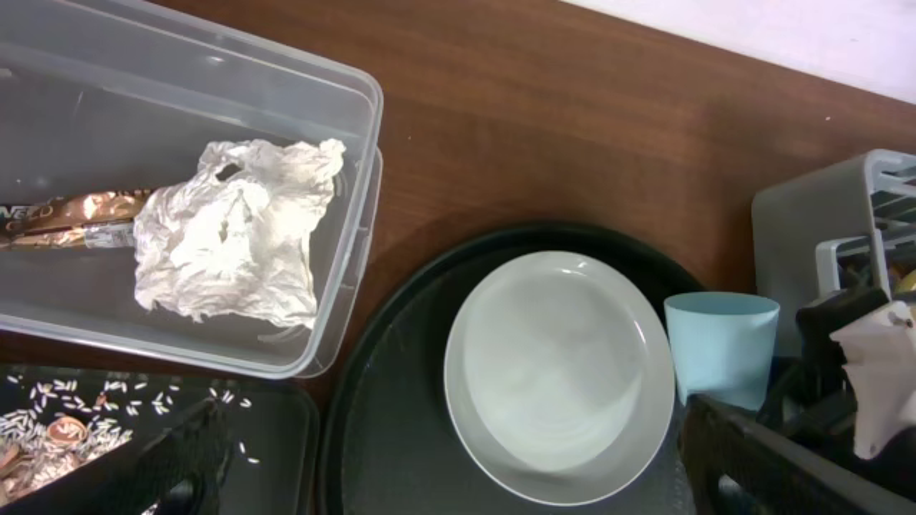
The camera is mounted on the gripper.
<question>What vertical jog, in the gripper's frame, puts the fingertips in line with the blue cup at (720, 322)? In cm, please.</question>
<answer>down 11.0 centimeters</answer>
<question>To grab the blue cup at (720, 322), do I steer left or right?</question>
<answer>right</answer>
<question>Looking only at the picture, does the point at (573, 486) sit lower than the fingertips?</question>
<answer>yes</answer>
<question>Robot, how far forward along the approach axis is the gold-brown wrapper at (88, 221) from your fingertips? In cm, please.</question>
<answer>~20.5 centimeters</answer>
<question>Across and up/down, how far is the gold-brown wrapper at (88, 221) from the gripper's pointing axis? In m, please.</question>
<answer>left 0.239 meters; down 0.036 meters</answer>
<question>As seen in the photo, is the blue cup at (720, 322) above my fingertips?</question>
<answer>yes</answer>
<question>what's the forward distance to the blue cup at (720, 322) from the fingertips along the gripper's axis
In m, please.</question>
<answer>~0.200 meters</answer>
